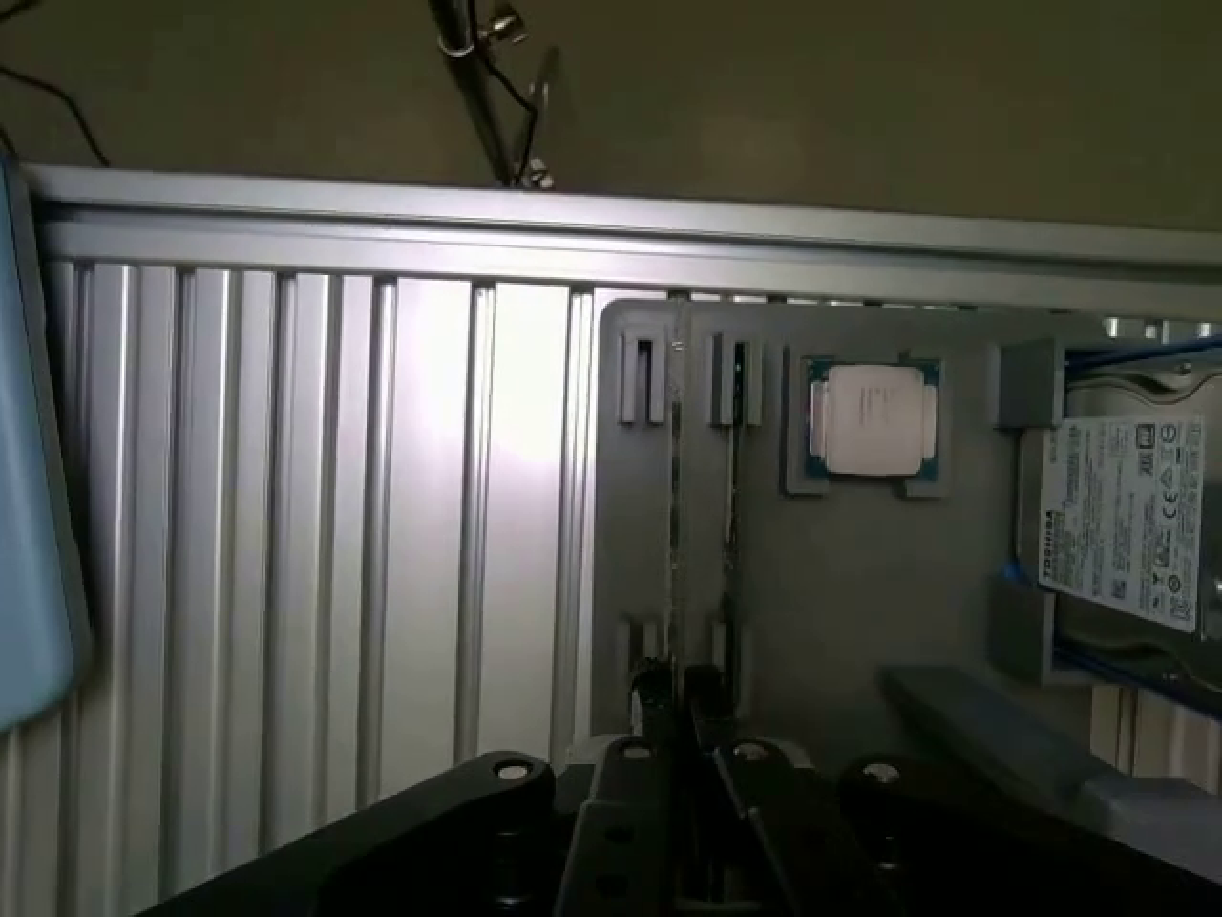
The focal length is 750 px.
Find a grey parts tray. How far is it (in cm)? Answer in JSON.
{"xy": [863, 574], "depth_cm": 30.1}
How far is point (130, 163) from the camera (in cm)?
109.8
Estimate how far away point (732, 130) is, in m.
1.131
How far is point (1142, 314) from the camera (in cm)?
31.0
